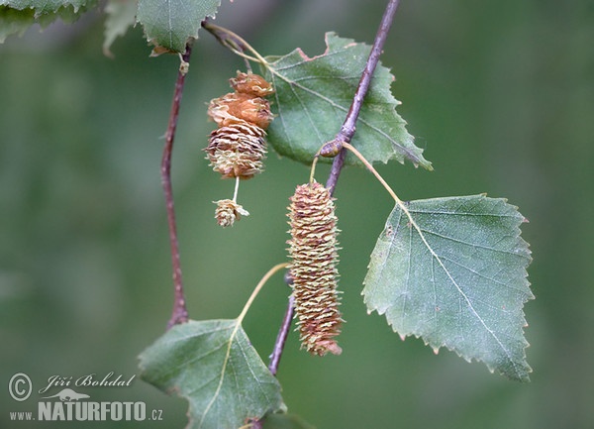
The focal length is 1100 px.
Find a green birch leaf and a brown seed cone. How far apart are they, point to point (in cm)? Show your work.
Green birch leaf: pixel (455, 278), depth ≈ 18.8 cm
Brown seed cone: pixel (315, 268), depth ≈ 18.3 cm
Gap in the image plane ≈ 2.4 cm
Depth gap = 18.8 - 18.3 = 0.5 cm
Total distance = sqrt(gap in the image plane^2 + depth gap^2) = sqrt(2.4^2 + 0.5^2) = 2.5 cm
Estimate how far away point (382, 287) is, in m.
0.19
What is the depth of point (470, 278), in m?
0.19
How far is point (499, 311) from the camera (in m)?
0.18
